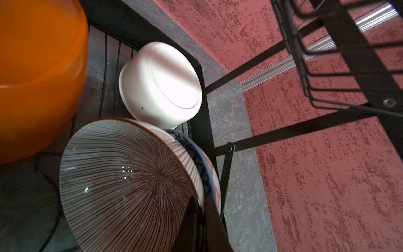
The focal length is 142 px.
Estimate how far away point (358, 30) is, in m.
0.12
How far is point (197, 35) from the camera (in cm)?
44.3
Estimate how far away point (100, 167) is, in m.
0.12
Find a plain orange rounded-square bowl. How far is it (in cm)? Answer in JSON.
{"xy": [36, 76], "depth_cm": 6.4}
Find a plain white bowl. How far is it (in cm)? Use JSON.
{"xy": [161, 85], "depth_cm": 15.7}
